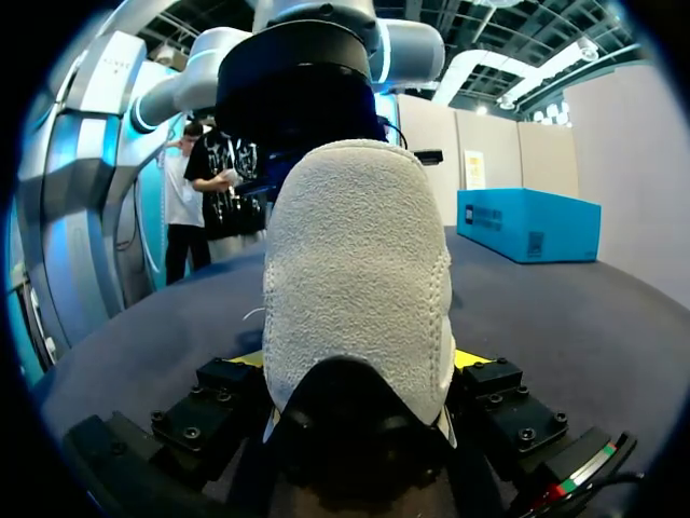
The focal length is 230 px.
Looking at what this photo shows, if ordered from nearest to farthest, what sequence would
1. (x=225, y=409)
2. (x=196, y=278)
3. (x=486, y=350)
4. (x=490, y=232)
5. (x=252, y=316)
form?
(x=225, y=409)
(x=486, y=350)
(x=252, y=316)
(x=196, y=278)
(x=490, y=232)

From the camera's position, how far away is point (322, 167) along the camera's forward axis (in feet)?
0.248

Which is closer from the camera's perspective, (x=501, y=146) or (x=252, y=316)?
(x=252, y=316)

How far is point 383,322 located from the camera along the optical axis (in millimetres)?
66

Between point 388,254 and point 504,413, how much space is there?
0.215 ft

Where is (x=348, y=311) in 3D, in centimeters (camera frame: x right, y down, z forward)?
(-0.3, 1.4, 6.7)

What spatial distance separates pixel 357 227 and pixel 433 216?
0.028 meters

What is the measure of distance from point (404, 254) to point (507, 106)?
6.016 meters

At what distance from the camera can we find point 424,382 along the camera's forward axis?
0.065m

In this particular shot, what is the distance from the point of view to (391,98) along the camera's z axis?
1554 mm

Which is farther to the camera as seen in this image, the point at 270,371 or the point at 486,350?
the point at 486,350

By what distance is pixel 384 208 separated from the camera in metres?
0.073

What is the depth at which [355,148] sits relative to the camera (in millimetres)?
77

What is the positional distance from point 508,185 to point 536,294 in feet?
7.779

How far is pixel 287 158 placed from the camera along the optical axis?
113 millimetres

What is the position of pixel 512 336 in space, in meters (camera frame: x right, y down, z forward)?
(0.132, 0.061, 0.158)

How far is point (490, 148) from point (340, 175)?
2534 mm

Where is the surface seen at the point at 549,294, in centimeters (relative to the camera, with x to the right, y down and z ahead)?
(24.9, 3.8, 22.1)

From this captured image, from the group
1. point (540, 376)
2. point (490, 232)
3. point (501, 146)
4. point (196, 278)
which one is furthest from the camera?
point (501, 146)

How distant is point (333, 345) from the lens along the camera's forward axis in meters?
0.064

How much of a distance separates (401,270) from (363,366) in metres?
0.031

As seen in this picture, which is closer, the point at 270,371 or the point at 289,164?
the point at 270,371

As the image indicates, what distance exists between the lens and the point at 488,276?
0.984 ft
